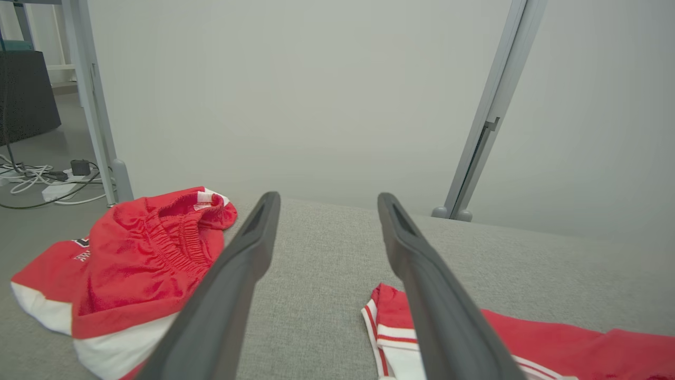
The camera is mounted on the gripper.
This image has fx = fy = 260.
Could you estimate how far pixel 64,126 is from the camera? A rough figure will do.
It's about 1.59 metres away.
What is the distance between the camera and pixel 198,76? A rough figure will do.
Depth: 0.63 metres.
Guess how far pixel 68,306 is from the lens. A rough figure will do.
Its depth is about 0.20 metres.
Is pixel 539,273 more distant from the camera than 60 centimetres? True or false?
False
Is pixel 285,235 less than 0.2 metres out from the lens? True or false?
False
